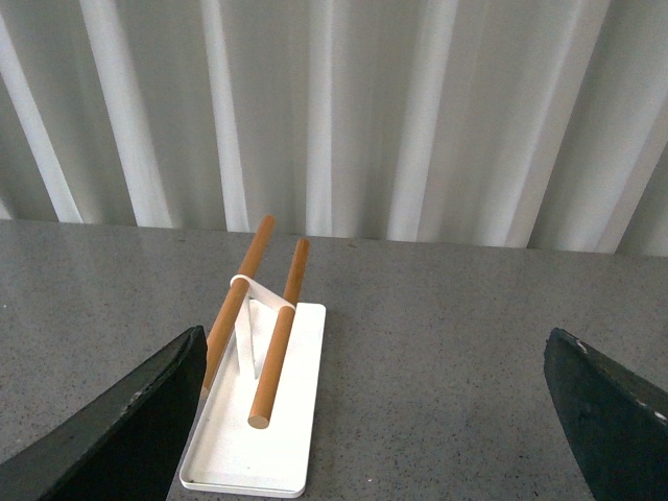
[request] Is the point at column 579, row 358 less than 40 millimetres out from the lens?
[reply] No
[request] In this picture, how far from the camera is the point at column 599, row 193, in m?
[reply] About 0.657 metres
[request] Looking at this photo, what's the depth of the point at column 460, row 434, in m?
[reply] About 0.400 metres
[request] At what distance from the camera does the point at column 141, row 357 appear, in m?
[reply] About 0.468 metres
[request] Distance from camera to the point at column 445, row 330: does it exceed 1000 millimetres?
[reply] No
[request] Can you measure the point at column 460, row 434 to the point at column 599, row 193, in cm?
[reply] About 48.0 centimetres
